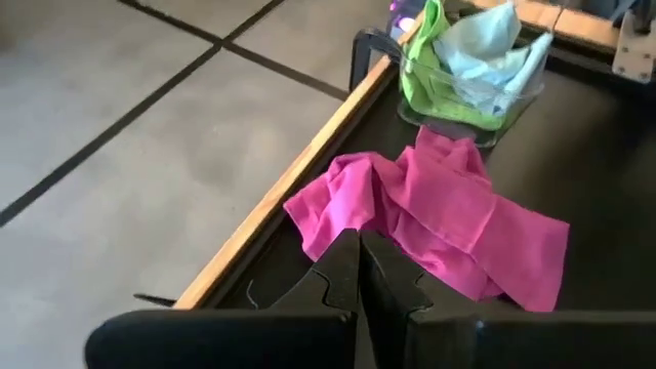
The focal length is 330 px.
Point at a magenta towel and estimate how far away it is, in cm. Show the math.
Location: (484, 242)
Edges: (314, 180), (566, 242)
Apparent size = √((566 - 314)² + (242 - 180)²) = 260 px
Physical size ≈ 28.6 cm
Distance = focal length · physical size / apparent size = 330 · 28.6 / 260 = 36.3 cm
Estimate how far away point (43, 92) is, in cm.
176.8
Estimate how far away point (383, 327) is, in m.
0.076
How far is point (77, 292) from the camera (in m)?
1.214
